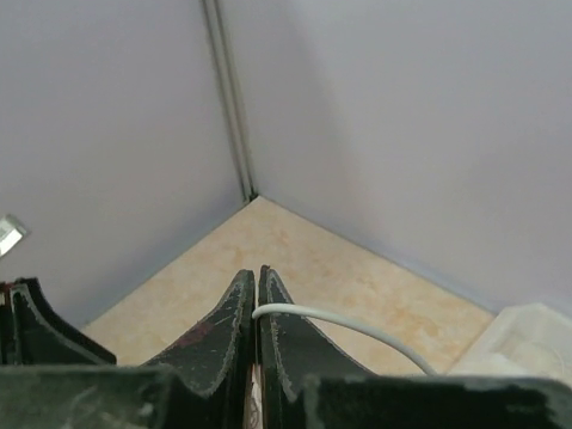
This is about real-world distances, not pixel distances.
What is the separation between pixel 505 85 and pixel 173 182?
602 millimetres

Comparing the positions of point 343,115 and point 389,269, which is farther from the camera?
point 389,269

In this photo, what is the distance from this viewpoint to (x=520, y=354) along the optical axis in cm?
69.5

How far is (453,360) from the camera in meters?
0.704

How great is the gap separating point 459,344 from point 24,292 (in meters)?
0.609

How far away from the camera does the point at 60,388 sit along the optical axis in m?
0.033

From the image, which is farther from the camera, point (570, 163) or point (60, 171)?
point (60, 171)

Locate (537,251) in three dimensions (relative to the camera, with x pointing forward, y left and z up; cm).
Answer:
(65.2, -34.7, -5.1)

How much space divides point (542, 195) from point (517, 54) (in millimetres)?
183

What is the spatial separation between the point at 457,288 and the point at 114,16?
0.699 metres

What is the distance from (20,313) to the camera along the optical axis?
0.362 meters

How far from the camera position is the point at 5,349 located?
14.14 inches

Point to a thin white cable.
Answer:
(343, 322)

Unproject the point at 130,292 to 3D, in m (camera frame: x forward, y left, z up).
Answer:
(0.884, 0.297, -0.148)

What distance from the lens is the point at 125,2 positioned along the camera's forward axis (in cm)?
69.8

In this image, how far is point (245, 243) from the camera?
3.071ft

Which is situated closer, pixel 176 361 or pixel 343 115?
pixel 176 361

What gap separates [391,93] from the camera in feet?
2.213
